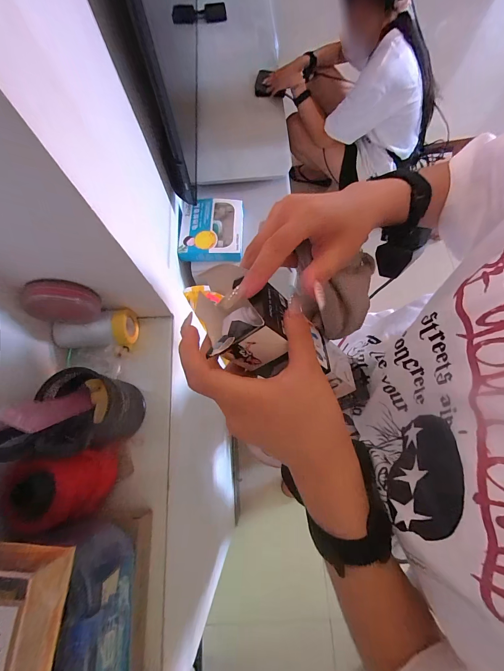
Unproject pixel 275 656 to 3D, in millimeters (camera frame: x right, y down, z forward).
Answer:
(86, 1163, 1072)

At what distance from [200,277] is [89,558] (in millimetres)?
893

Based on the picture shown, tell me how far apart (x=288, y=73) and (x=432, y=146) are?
2.275 feet

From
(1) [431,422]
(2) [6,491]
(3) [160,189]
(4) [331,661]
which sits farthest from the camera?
(4) [331,661]

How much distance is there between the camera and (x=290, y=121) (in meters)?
1.258

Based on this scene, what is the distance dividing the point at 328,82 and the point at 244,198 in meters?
0.694

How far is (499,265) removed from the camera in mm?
191

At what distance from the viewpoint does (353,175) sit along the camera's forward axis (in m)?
1.397

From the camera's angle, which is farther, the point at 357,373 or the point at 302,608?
the point at 302,608

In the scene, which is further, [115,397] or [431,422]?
[115,397]

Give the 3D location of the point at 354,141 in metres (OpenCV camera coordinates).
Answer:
(0.414, -0.788, 1.187)

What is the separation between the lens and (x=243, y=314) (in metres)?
0.210

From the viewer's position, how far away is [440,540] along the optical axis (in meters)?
0.178

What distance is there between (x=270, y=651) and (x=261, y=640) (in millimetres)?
49

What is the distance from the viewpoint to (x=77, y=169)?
2.770 feet

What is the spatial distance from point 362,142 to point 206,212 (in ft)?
2.414

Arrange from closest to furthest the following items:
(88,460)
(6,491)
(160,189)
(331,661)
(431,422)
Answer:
(431,422), (6,491), (88,460), (160,189), (331,661)

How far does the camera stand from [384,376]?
10.98 inches

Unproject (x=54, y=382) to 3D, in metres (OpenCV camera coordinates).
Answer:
(-0.214, 0.051, 0.318)

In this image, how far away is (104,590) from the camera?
0.790 ft

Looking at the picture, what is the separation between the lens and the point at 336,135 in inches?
45.71

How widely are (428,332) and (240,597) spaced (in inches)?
52.66

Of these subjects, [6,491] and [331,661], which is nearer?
[6,491]
